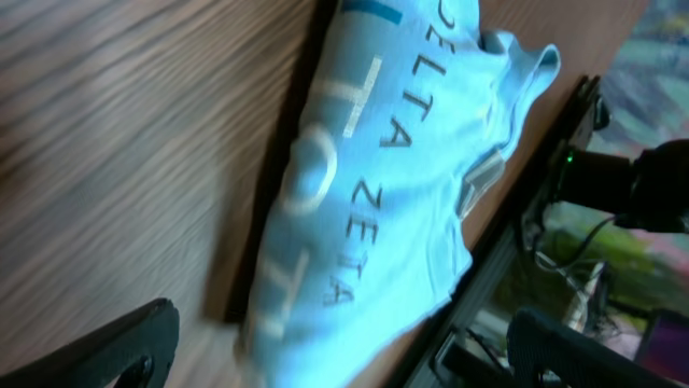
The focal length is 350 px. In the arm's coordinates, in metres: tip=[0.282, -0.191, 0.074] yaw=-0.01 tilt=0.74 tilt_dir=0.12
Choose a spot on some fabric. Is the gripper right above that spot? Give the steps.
Fabric: at (426, 86)
Where the gripper would land: (212, 215)
Gap right in the image ≈ 0.081 m
Gap up in the image ≈ 0.055 m
Image right, in the arm's axes = (cos(yaw), sin(yaw)) = (cos(-0.01), sin(-0.01)) = (1.000, -0.010)
Image up, in the arm's axes = (-sin(yaw), cos(yaw)) = (0.010, 1.000)
Move = gap right × image right + gap up × image up = 0.081 × (1.000, -0.010) + 0.055 × (0.010, 1.000) = (0.082, 0.054) m
Target = tip + move = (0.282, -0.191) + (0.082, 0.054) = (0.364, -0.137) m
Distance to move = √(0.082² + 0.054²) = 0.098 m
Lined up (within 0.02 m)? 0.098 ≥ 0.02, so no
